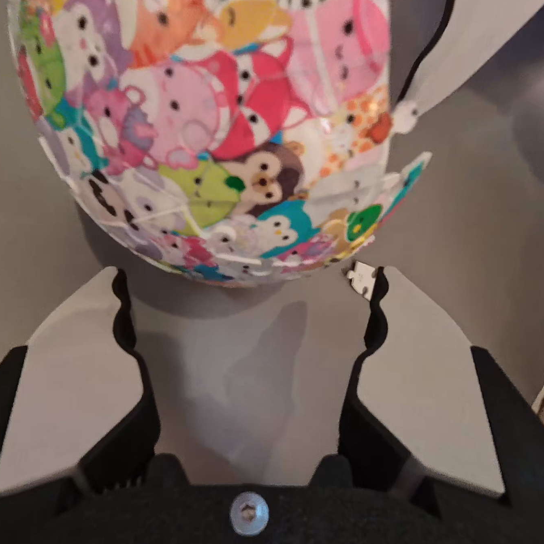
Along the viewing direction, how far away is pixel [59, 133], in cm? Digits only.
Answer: 6.9
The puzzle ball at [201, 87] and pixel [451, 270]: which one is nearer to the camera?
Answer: puzzle ball at [201, 87]
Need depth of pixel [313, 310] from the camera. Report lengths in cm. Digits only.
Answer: 22.0
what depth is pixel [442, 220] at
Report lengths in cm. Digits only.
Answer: 26.1
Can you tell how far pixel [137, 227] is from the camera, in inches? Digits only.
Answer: 3.1
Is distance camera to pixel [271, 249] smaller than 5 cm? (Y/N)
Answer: N
